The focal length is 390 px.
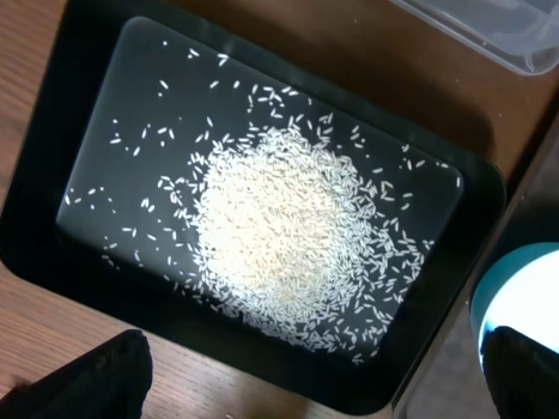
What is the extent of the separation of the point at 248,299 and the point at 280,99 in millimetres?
141

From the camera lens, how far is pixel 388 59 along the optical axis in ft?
0.802

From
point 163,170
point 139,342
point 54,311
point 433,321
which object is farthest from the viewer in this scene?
point 54,311

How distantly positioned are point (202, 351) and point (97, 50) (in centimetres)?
19.9

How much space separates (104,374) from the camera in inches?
3.11

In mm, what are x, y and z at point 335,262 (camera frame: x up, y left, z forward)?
(-37, -40, 271)

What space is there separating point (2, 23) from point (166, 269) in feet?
0.624

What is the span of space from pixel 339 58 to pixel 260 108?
0.060m

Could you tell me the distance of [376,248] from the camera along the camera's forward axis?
0.267 meters

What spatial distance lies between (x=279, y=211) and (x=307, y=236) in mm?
26

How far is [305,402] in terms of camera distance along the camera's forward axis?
11.87 inches

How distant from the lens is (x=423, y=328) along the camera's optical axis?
0.256 m

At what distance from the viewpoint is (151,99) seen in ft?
0.856

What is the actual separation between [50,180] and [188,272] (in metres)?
0.107

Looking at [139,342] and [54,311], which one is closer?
[139,342]

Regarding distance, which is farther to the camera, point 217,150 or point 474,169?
point 217,150

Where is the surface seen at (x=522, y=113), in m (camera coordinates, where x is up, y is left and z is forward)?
(0.064, -0.161, 0.243)

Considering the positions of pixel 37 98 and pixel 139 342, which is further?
pixel 37 98

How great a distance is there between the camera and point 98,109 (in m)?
0.265

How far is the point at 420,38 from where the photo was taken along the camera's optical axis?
0.240 m

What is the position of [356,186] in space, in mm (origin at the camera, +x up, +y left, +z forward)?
(16, -52, 260)

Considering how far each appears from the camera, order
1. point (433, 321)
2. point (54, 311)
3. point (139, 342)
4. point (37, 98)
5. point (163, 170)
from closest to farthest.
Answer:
point (139, 342), point (37, 98), point (433, 321), point (163, 170), point (54, 311)

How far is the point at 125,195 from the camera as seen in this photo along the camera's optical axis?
0.906 ft
